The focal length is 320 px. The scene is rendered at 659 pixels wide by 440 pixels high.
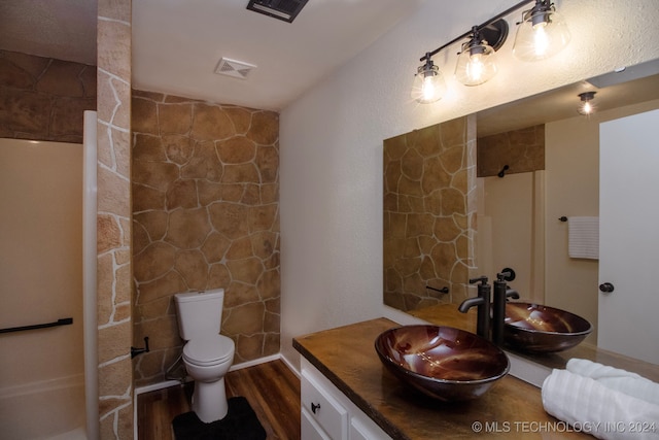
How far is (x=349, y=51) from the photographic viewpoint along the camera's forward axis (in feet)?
6.71

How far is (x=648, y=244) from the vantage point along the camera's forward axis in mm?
900

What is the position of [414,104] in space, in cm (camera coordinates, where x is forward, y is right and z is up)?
(167, 45, 61)

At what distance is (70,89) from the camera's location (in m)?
2.37

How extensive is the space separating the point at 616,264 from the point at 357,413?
0.95 metres

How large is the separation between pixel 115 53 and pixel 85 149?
0.48 metres

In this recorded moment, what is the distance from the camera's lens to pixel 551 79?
1.09m

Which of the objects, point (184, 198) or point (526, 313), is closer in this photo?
point (526, 313)

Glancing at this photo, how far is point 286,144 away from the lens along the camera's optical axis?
3.14m

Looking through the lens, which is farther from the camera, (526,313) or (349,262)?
(349,262)

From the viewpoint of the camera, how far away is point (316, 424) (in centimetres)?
131

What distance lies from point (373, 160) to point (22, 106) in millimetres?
2502

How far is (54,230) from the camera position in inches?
90.4

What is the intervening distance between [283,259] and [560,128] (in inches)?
103

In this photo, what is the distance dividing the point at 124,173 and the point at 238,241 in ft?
5.53

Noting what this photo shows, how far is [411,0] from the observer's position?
155 cm

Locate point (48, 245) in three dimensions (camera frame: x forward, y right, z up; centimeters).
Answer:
(228, -203, -19)

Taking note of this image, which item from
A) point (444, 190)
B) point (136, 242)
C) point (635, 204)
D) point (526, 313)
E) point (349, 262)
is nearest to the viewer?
point (635, 204)

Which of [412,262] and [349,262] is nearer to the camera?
[412,262]

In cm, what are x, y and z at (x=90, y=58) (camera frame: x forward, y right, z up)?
(232, -176, 119)

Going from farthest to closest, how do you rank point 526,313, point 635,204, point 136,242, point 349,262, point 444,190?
point 136,242 > point 349,262 > point 444,190 > point 526,313 > point 635,204

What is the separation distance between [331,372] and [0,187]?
2568mm

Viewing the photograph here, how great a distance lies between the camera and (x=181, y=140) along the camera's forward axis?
9.32 feet
